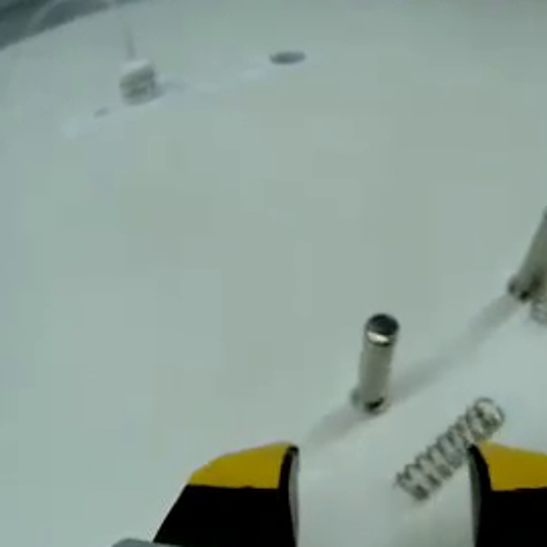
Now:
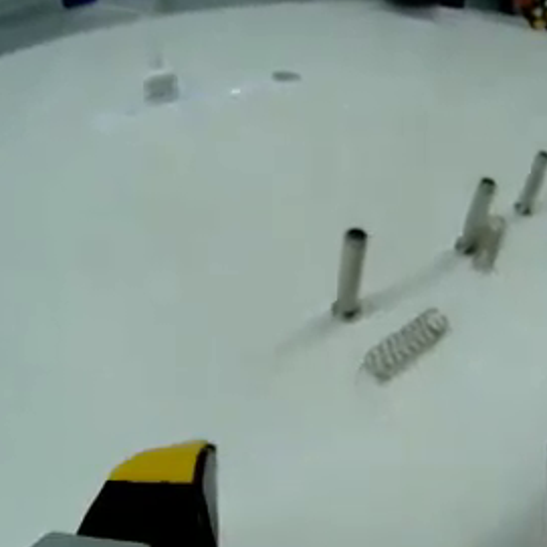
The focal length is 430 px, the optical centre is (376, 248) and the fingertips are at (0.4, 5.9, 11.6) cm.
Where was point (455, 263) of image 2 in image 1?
[509, 313]
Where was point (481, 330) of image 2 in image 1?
[545, 401]
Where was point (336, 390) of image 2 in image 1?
[365, 512]
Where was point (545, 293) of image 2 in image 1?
out of view
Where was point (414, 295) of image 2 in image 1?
[459, 364]
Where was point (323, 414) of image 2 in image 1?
out of view
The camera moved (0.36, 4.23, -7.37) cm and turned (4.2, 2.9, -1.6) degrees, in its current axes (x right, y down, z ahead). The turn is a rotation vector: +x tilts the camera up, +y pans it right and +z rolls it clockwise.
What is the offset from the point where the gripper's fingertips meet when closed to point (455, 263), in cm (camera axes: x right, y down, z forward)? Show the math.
In image 1: (509, 313)
Lens distortion: small
With the camera's turn undone = (509, 313) rotated by (-4.2, -2.9, 1.6) degrees = (485, 348)
Parallax in y = 348 - 263 = 85 px
Pixels from centre = 348 - 248 = 100 px
Depth = (focal length * move down - pixels from centre * move ahead) / parallax = (430 * 4.23 - 100 * (-7.37)) / 85 = (1818.9 - (-737)) / 85 = 2555.9 / 85 = 30.1 cm
Right of the camera = (x - centre x) * depth / focal length = (455 - 376) * 30.1 / 430 = 5.5 cm
Down from the camera = (y - centre y) * depth / focal length = (263 - 248) * 30.1 / 430 = 1.1 cm
Offset = (right, down, depth) - fingertips = (5.5, 1.1, 30.1) - (0.4, 5.9, 11.6) = (5.1, -4.8, 18.5) cm
Would closing now pinch that exact spot? no
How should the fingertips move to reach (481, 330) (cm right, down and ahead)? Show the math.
In image 1: (545, 401)
Lens distortion: too large to triangulate
Estimated depth ≈ 25.0 cm
Right of the camera ≈ 6.3 cm
Down from the camera ≈ 4.9 cm
Offset = (right, down, depth) - fingertips = (6.3, 4.9, 25.0) - (0.4, 5.9, 11.6) = (5.9, -1.0, 13.4) cm
Would closing now pinch that exact spot? no
